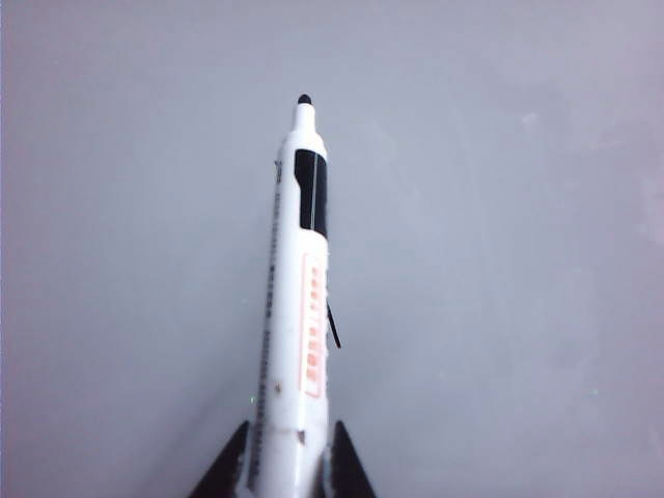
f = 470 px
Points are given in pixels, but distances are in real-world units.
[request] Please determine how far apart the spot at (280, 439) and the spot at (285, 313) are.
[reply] Approximately 2.5 centimetres.
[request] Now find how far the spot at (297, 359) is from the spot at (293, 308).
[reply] roughly 1.1 centimetres
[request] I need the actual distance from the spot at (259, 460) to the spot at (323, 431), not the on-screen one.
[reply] That's roughly 1.3 centimetres.
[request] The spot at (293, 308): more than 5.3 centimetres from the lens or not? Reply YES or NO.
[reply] YES.
